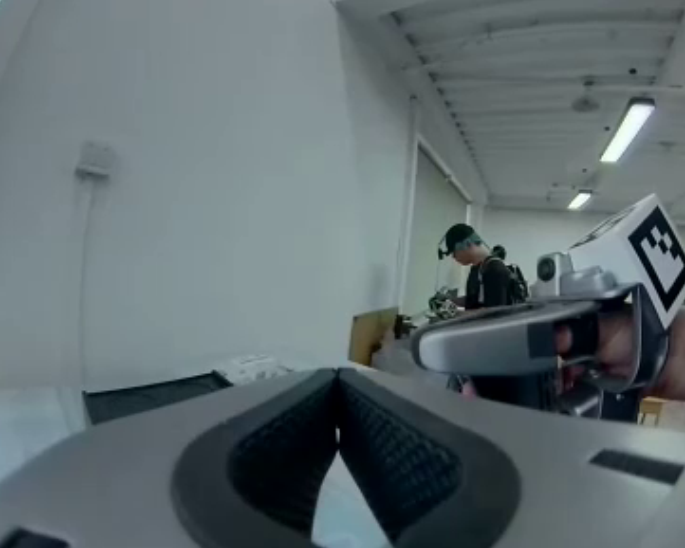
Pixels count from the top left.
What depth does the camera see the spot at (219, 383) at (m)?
About 0.51 metres.

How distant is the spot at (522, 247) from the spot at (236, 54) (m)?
About 5.03 metres.

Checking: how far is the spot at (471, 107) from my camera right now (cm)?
About 225 centimetres.

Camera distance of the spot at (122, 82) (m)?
About 0.53 metres.

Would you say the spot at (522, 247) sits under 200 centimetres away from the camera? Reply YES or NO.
NO.

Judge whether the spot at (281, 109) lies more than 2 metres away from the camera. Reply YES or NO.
NO.

